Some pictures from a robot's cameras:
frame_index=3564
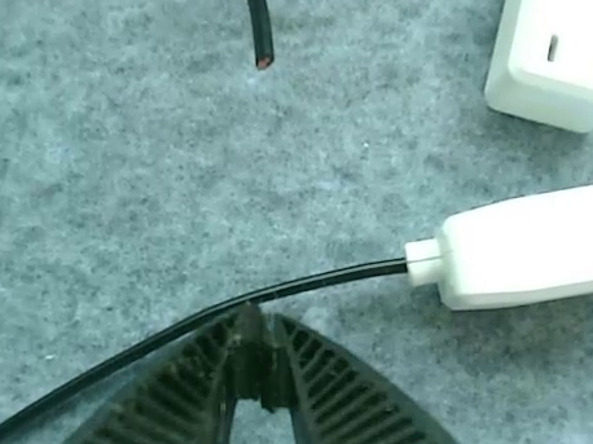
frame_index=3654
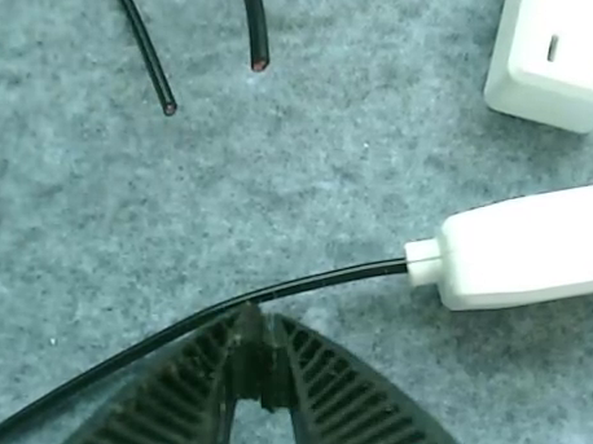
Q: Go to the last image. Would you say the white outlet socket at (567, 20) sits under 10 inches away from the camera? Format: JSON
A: {"value": true}
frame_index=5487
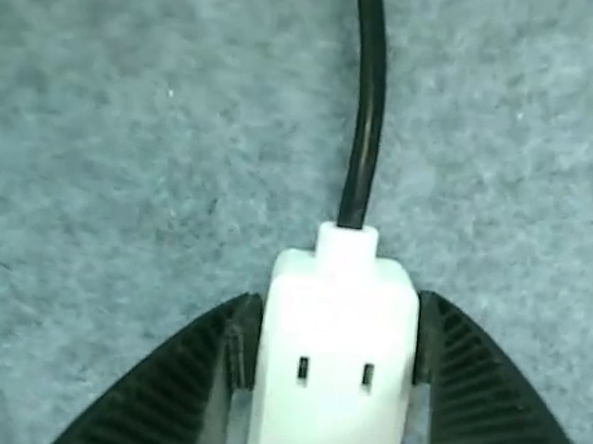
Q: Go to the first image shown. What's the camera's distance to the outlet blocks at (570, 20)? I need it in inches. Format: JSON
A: {"value_in": 5.2}
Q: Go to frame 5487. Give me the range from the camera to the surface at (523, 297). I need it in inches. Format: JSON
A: {"value_in": 4.5}
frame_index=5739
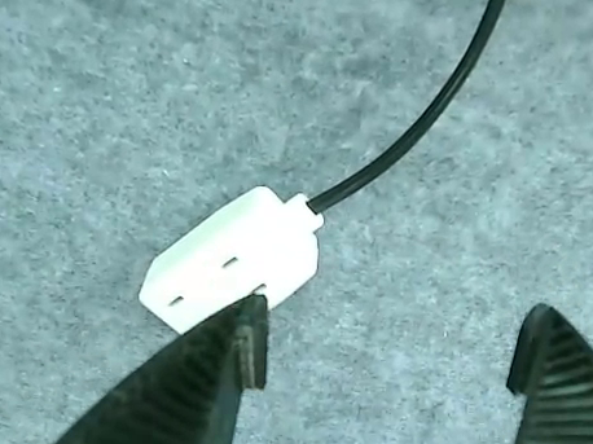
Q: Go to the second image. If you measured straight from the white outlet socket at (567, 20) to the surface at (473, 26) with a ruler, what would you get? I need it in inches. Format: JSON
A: {"value_in": 1.1}
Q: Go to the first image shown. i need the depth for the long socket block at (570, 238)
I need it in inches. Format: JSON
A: {"value_in": 4.7}
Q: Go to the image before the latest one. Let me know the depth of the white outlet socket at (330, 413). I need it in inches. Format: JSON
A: {"value_in": 4.3}
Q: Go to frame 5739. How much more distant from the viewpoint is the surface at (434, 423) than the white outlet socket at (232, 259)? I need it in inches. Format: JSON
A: {"value_in": 1.9}
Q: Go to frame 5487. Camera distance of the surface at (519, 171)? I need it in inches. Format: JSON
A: {"value_in": 4.2}
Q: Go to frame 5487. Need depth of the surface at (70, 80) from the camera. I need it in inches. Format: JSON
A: {"value_in": 4.2}
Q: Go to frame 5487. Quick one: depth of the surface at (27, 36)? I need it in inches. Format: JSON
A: {"value_in": 4.1}
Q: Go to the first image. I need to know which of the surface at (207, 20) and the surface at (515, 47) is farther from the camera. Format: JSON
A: {"value": "surface at (207, 20)"}
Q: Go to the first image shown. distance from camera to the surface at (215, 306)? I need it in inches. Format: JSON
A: {"value_in": 5.6}
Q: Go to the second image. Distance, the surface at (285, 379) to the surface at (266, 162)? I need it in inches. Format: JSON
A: {"value_in": 2.4}
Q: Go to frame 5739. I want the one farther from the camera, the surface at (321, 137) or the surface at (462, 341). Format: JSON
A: {"value": "surface at (462, 341)"}
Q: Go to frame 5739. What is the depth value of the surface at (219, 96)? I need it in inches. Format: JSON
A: {"value_in": 6.6}
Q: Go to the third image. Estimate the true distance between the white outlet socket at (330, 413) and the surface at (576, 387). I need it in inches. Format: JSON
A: {"value_in": 2.1}
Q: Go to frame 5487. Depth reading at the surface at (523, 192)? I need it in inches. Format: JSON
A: {"value_in": 4.3}
